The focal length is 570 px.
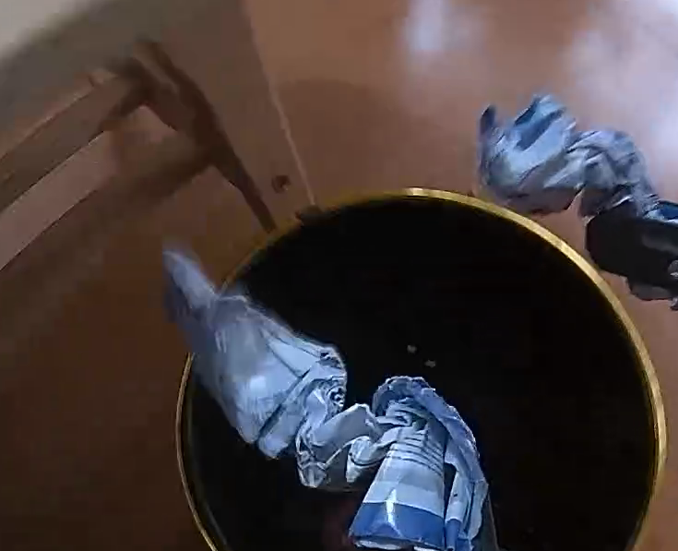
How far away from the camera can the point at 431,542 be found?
0.085m

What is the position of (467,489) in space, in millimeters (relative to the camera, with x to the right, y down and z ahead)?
(24, 40, 100)

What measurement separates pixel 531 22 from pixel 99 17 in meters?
0.938

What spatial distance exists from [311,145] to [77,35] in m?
0.578

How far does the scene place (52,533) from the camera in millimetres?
445

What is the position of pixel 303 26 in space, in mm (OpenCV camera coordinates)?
(-66, -372, 792)

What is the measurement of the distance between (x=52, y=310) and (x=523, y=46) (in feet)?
2.496

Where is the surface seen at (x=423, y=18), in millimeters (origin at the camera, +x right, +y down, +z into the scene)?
(116, -411, 833)

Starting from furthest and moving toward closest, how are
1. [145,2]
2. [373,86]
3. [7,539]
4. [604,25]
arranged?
[604,25]
[373,86]
[7,539]
[145,2]

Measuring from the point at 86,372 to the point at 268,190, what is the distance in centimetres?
30.2

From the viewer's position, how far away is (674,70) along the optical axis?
2.888ft

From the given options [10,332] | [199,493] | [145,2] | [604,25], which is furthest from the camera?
[604,25]

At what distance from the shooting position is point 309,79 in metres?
0.728

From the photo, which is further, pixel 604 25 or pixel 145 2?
pixel 604 25

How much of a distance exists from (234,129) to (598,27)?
2.936 ft

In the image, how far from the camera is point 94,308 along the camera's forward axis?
1.801 feet

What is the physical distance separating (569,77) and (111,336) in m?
0.734

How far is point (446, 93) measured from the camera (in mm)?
742

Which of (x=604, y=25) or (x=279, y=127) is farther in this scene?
(x=604, y=25)

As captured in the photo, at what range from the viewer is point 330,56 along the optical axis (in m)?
0.759

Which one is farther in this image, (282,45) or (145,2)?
(282,45)

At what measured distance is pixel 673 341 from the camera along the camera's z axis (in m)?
0.570

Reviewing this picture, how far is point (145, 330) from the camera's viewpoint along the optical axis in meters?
0.545
